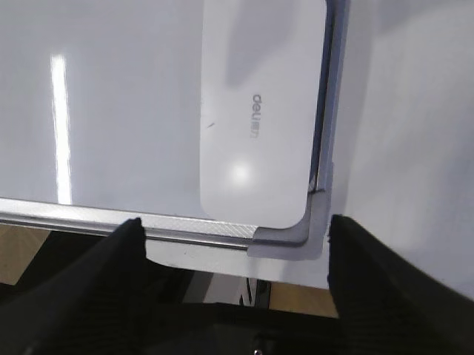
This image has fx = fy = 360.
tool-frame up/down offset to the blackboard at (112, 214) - 65 millimeters down
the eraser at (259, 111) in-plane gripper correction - 15 millimeters right, 19 millimeters up
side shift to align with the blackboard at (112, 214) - 84 millimeters left
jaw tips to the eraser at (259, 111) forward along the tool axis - 87 millimeters
